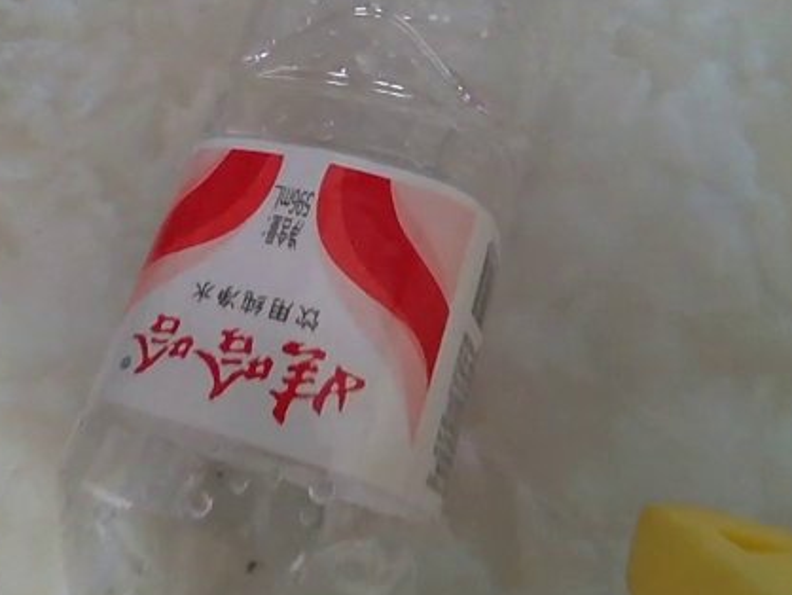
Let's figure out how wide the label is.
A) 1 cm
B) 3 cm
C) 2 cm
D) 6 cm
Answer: D)
